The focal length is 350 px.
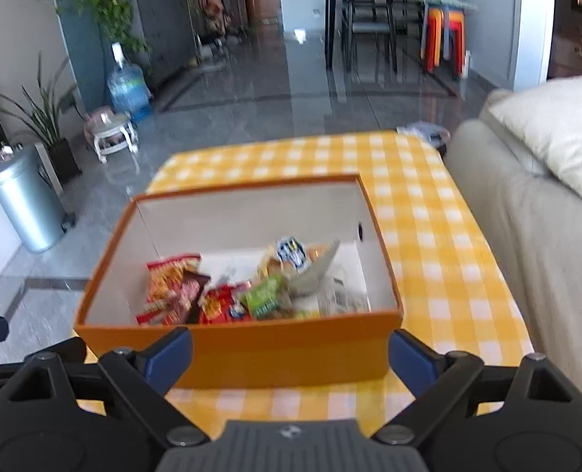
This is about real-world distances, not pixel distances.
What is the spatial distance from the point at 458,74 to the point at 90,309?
2958mm

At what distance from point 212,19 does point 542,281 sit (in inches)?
204.50

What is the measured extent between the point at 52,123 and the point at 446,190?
6.161 ft

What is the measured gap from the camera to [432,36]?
7.377ft

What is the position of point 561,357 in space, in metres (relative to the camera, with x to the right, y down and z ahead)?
(0.407, 0.178, 0.399)

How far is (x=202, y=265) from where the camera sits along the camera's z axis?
1.594 feet

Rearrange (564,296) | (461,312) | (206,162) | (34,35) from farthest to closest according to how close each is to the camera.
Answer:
1. (34,35)
2. (206,162)
3. (564,296)
4. (461,312)

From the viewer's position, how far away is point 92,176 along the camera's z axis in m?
1.676

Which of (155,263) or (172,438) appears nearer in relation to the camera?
(172,438)

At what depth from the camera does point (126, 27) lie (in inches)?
83.59

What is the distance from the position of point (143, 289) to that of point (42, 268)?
1063mm

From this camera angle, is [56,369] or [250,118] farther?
[250,118]

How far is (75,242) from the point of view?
1.253 meters

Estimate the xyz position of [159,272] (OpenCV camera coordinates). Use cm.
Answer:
(-16.5, 4.4, 42.6)

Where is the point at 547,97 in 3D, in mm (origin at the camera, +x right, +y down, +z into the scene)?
(561, -312, 592)

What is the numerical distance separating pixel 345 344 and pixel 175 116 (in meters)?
2.269

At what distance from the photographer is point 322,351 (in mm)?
294

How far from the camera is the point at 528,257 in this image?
53.7 cm

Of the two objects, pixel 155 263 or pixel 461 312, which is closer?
pixel 461 312

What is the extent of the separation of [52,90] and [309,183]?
1.852 meters

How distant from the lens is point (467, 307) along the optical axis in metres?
0.391

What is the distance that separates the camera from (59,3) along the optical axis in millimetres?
1563

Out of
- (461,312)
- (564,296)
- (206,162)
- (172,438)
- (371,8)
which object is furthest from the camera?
(371,8)
